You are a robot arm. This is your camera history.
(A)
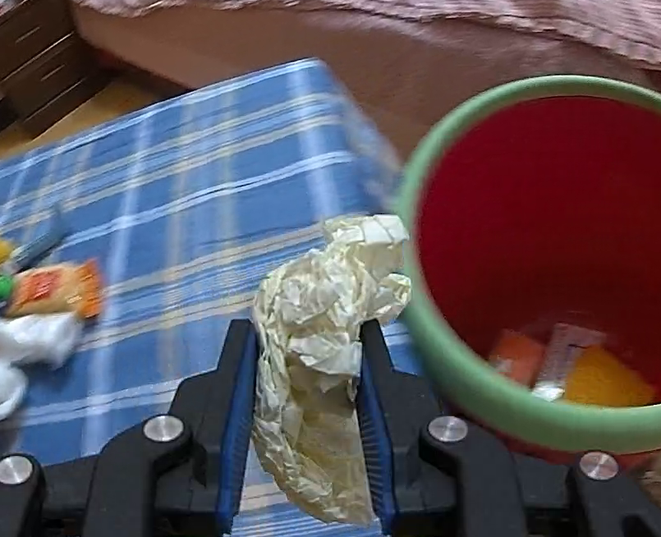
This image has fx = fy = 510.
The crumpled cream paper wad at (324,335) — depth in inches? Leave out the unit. 4.4
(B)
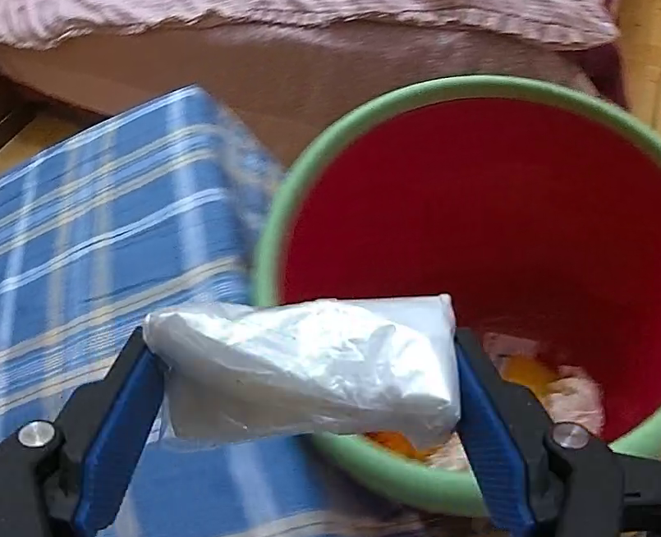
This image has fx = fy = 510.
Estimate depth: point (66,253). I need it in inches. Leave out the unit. 12.8
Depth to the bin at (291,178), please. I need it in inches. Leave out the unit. 10.9
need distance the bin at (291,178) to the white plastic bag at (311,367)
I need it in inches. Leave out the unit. 7.4
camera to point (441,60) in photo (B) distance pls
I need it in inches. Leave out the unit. 23.4
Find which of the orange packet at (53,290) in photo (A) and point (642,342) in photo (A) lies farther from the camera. point (642,342) in photo (A)
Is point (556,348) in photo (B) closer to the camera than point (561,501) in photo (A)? Nope
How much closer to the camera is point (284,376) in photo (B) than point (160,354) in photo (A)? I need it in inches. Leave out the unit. 6.7
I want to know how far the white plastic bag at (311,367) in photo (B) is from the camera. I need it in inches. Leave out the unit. 4.1
